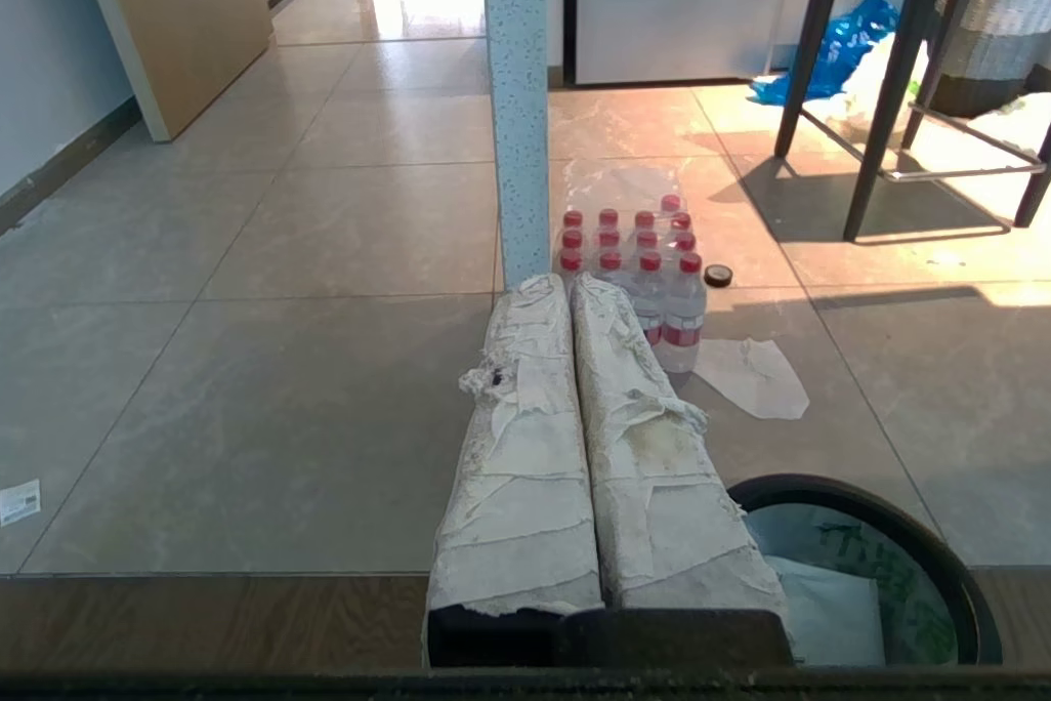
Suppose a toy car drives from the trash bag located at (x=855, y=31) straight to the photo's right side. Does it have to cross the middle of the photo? no
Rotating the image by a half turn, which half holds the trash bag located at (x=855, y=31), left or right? left
